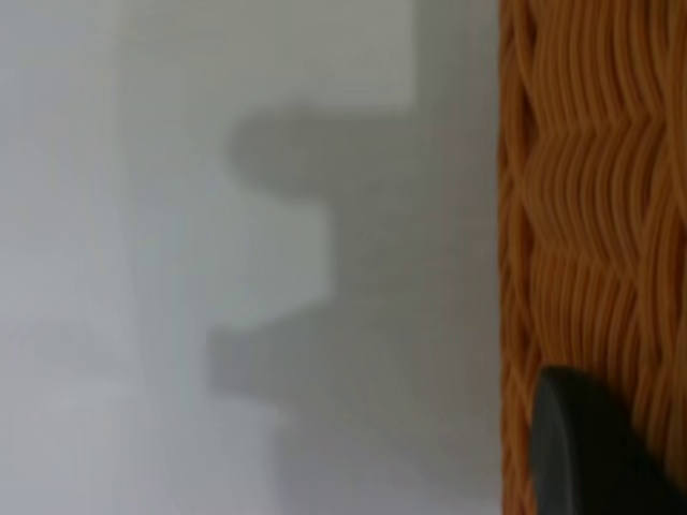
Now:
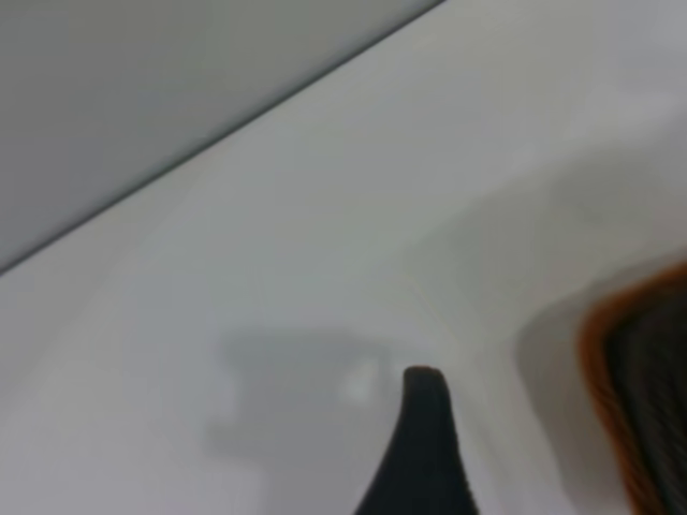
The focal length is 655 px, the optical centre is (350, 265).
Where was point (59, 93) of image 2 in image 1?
out of view
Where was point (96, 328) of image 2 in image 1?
out of view
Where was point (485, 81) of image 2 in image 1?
out of view
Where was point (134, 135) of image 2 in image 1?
out of view
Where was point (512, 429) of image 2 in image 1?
out of view
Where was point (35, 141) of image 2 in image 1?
out of view
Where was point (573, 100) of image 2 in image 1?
out of view
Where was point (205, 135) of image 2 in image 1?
out of view
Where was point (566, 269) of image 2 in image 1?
out of view
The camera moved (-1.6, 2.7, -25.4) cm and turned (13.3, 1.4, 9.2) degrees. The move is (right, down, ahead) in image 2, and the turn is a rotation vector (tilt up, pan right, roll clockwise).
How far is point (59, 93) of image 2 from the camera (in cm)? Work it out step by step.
Match in image 1: out of view, so can't triangulate
Depth: about 41.2 cm
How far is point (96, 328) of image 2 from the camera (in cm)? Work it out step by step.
Match in image 1: out of view, so can't triangulate
Depth: about 49.4 cm
